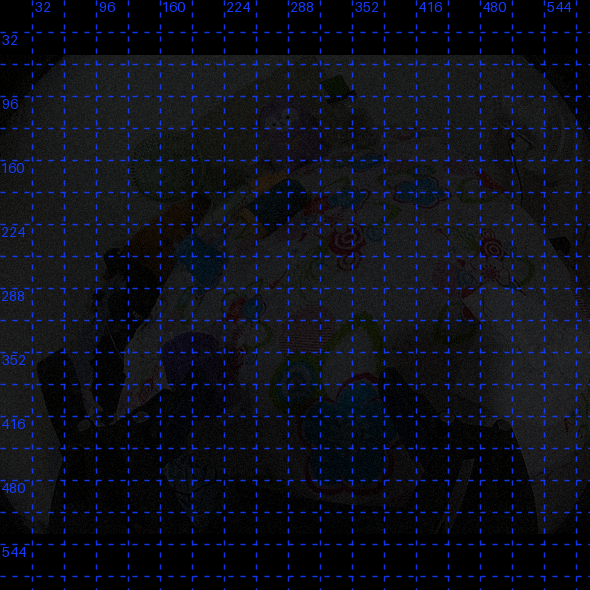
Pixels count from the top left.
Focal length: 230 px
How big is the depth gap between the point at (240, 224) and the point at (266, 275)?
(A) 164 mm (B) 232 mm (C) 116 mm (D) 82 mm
(A)
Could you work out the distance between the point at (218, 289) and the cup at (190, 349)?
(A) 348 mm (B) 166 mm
(B)
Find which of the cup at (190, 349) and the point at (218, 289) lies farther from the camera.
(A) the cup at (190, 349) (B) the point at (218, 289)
(B)
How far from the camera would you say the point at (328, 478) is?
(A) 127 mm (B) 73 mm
(A)
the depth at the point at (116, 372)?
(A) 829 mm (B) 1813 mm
(A)
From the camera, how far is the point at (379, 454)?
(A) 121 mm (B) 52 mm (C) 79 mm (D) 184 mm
(A)
